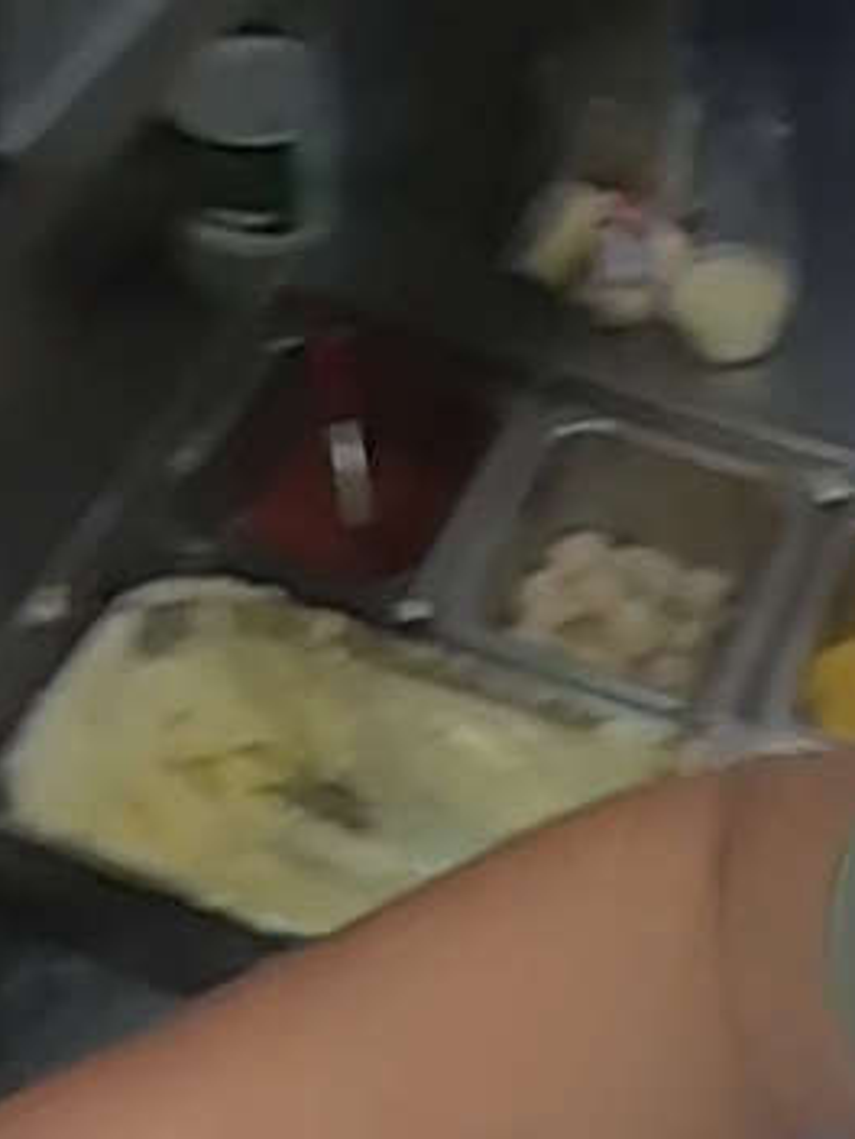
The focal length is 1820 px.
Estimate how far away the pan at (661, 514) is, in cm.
96.5
